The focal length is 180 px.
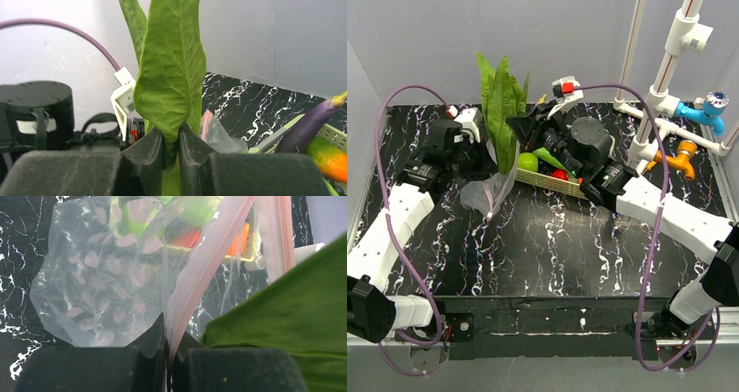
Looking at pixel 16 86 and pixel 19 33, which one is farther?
pixel 19 33

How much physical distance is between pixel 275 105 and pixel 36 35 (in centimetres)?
72.2

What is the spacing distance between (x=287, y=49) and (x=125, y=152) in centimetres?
55.8

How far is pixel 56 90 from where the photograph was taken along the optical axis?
0.179 metres

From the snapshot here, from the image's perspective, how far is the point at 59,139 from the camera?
0.184 meters

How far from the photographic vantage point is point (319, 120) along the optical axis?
36.1 cm

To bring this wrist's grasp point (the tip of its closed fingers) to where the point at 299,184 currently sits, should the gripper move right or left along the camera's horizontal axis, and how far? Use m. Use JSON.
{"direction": "right", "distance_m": 0.023}

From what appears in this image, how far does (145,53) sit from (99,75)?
0.593 metres

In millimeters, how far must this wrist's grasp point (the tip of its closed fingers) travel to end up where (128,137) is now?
75

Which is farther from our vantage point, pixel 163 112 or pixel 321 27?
pixel 321 27

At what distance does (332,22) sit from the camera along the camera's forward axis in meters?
0.383

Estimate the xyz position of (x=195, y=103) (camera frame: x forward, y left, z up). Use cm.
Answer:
(12.8, -1.5, -0.2)

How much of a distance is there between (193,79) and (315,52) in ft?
1.635

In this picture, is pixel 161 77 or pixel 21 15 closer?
pixel 161 77

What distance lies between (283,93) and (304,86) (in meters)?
0.061

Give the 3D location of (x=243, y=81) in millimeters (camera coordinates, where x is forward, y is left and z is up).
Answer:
(684, -268, 73)

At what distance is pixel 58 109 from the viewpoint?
16.8 centimetres

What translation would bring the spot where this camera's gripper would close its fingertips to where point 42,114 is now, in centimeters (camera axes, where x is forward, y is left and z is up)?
(0.8, 11.6, 0.5)

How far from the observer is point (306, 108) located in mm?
509

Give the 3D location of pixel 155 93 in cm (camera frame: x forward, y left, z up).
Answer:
(9.3, 1.0, 0.3)

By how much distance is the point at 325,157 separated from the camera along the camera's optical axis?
0.358 m

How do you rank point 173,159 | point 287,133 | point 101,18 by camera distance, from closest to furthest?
1. point 173,159
2. point 287,133
3. point 101,18

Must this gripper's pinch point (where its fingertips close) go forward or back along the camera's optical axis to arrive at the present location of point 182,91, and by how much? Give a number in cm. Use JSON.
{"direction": "back", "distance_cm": 5.4}

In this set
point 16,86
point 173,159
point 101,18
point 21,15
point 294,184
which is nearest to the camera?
point 294,184

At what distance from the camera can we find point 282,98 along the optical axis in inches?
22.11

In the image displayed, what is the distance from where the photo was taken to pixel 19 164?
0.106 ft

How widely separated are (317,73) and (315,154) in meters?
0.235
